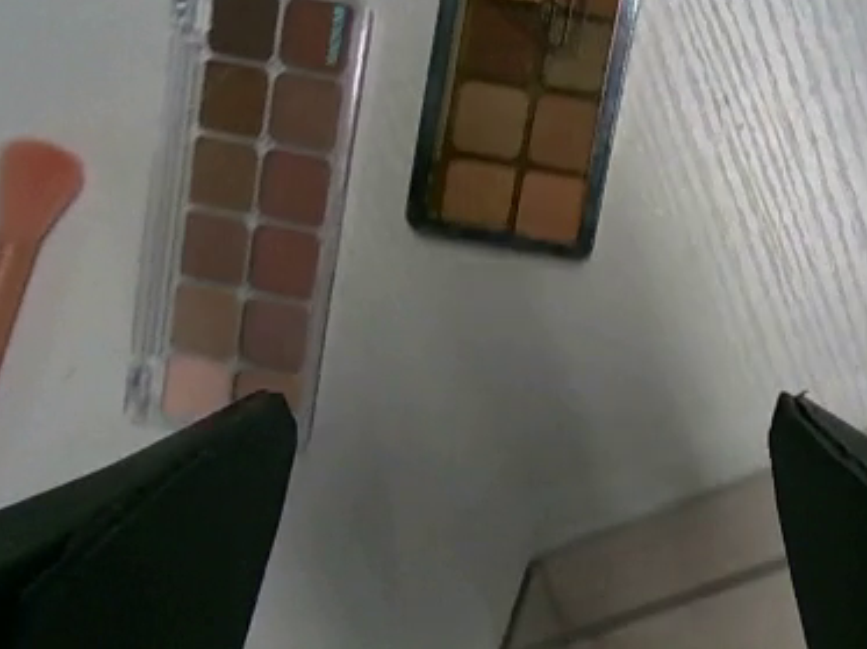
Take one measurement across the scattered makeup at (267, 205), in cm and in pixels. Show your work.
Actual span: about 5.5 cm
Endpoints: (152, 191), (339, 215)
Span in the image = sqrt((339 - 152)^2 + (215 - 191)^2) = 189 px
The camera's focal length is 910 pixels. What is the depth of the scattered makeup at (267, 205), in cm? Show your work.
Depth = focal length * actual span / span in the image = 910 * 5.5 / 189 = 26.5 cm
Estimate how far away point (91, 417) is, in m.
0.270
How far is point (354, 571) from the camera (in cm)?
27.0
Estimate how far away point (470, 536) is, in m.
0.265
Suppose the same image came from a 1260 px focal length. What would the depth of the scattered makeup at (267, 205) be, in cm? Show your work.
Depth = focal length * actual span / span in the image = 1260 * 5.5 / 189 = 36.7 cm
